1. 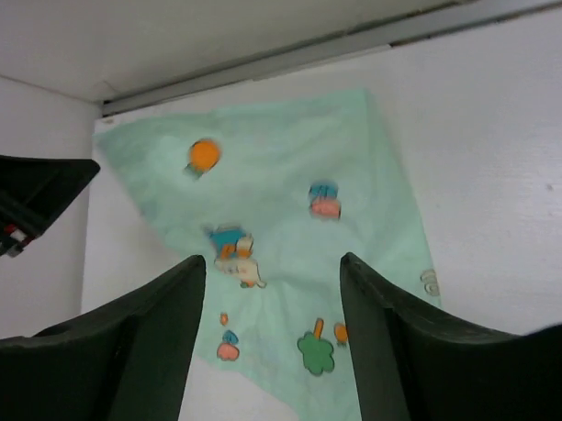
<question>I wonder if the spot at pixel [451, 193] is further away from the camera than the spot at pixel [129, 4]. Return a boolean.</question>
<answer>False</answer>
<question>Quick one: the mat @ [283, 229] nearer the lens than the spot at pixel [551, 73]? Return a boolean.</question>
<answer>False</answer>
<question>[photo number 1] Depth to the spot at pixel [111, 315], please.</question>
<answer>About 8.5 cm.</answer>
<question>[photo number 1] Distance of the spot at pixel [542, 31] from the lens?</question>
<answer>About 29.4 cm.</answer>
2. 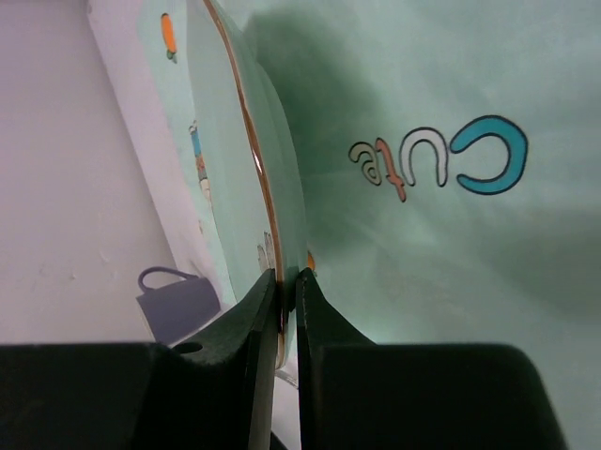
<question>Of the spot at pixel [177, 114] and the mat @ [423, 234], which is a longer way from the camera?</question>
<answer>The spot at pixel [177, 114].</answer>
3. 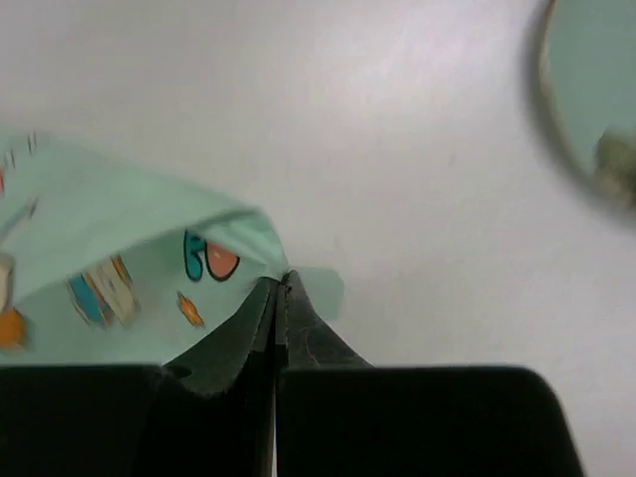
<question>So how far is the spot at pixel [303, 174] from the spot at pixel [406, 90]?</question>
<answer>About 8.6 cm.</answer>
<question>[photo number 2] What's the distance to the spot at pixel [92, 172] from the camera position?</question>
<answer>About 67.9 cm.</answer>
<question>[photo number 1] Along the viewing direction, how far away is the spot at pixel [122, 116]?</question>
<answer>About 66.7 cm.</answer>
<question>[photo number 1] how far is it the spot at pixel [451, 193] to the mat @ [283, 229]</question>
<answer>About 18.9 cm.</answer>
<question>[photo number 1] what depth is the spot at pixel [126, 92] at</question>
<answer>About 65.9 cm.</answer>
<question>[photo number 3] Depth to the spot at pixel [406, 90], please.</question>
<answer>About 30.5 cm.</answer>
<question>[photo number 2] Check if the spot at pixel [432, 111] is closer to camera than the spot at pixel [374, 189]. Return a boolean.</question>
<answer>True</answer>
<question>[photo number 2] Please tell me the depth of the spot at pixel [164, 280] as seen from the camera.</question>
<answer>About 77.1 cm.</answer>
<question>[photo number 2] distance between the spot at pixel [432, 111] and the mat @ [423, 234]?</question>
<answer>About 5.1 cm.</answer>
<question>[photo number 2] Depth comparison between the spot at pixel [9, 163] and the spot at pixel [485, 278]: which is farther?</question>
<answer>The spot at pixel [9, 163].</answer>
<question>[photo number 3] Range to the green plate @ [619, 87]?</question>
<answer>About 29.2 cm.</answer>
